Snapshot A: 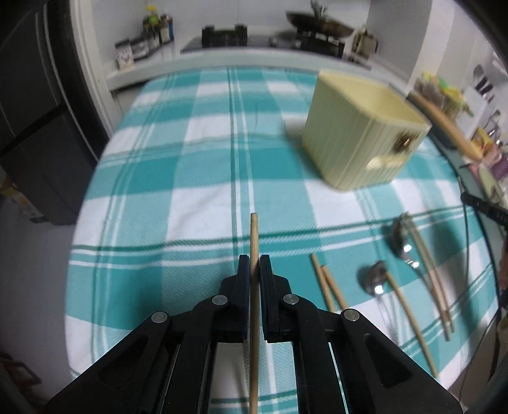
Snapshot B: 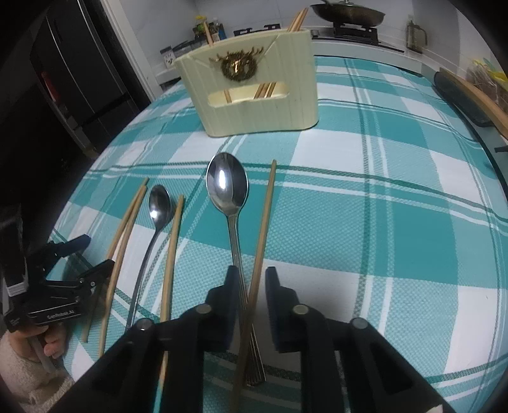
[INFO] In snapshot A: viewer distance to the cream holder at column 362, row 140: 18.3 cm
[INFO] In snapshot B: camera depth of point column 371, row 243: 13.0 cm
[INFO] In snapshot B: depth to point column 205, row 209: 18.8 cm
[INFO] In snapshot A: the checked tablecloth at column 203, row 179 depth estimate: 25.7 cm
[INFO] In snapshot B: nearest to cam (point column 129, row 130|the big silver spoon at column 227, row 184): the big silver spoon at column 227, row 184
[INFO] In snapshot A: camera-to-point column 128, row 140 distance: 30.0 cm
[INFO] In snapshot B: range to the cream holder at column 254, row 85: 17.9 cm
